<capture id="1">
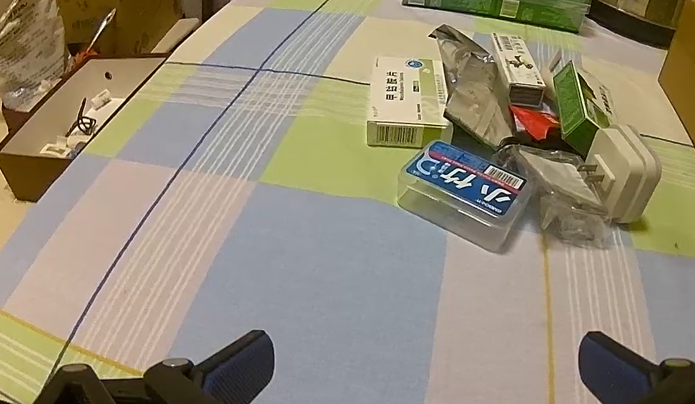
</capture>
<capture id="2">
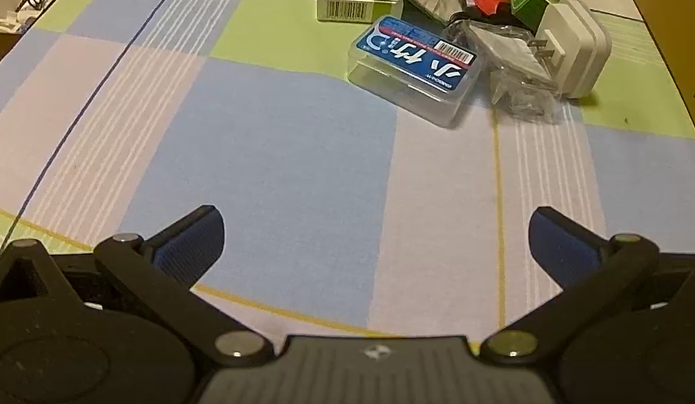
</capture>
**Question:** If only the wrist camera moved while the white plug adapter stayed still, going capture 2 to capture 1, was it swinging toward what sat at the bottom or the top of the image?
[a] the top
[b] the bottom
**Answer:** [a]

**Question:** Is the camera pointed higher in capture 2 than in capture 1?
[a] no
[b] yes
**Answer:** [a]

